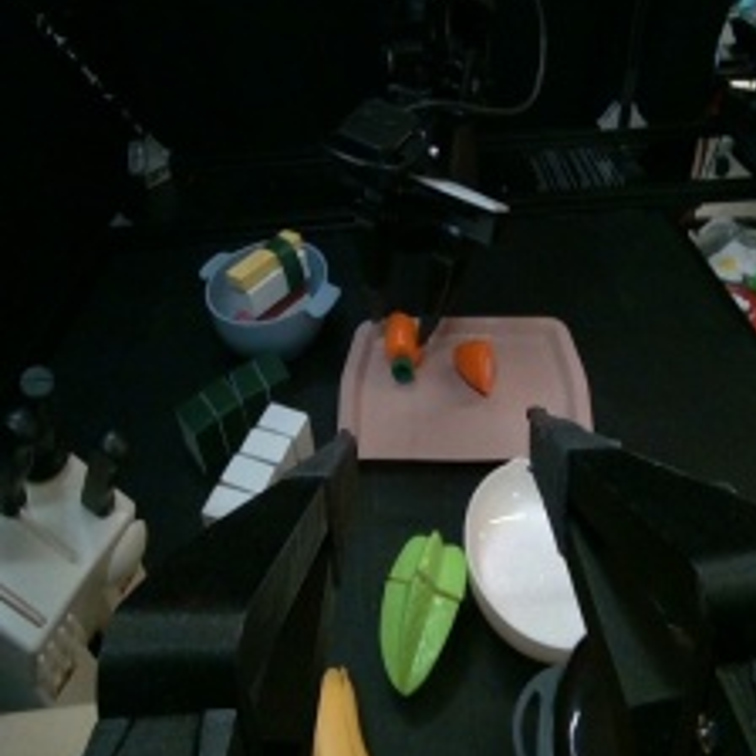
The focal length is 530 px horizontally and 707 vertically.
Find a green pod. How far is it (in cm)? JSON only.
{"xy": [423, 605], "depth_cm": 31.8}
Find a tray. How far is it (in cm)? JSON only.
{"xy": [457, 399], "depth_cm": 47.6}
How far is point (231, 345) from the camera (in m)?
0.496
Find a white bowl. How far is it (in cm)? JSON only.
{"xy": [531, 551], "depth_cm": 36.9}
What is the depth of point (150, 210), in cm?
72.2
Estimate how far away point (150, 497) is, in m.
0.417
